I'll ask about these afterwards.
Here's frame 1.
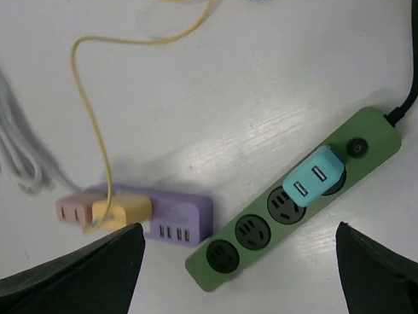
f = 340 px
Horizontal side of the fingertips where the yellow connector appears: left
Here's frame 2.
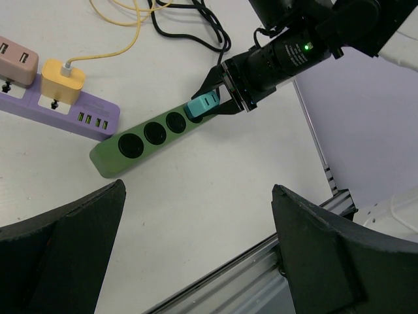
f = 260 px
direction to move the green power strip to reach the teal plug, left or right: right
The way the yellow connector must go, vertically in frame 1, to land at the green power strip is up.
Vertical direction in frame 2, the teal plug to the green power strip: down.
